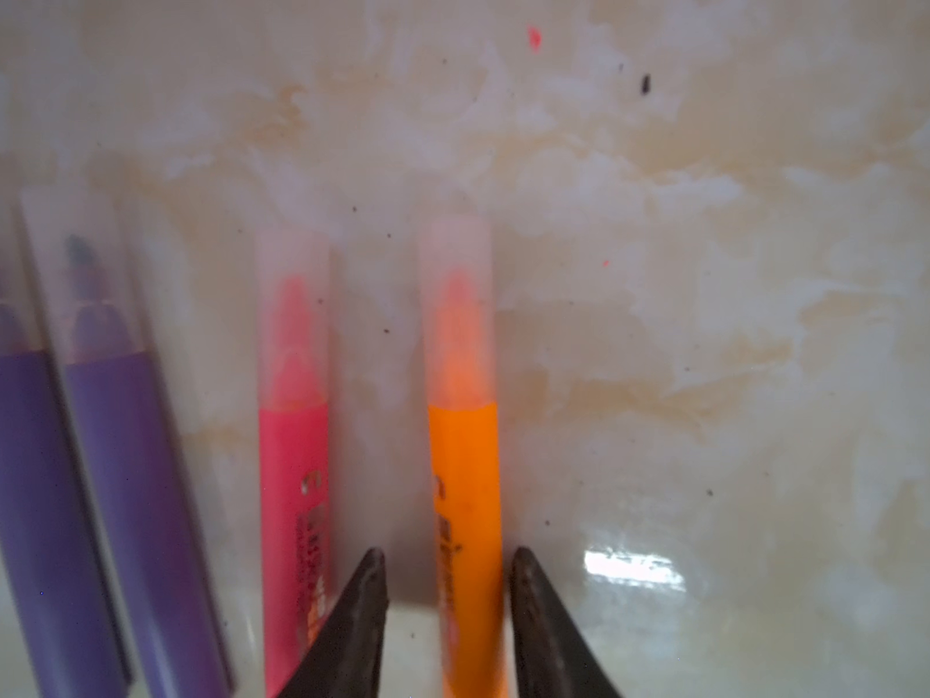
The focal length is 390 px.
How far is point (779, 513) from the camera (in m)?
0.089
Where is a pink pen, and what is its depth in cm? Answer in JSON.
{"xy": [294, 253], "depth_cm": 9.0}
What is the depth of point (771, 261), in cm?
8.2
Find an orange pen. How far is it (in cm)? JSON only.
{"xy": [453, 245], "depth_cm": 8.7}
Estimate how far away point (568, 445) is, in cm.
9.2
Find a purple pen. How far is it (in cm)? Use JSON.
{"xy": [104, 359], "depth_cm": 8.9}
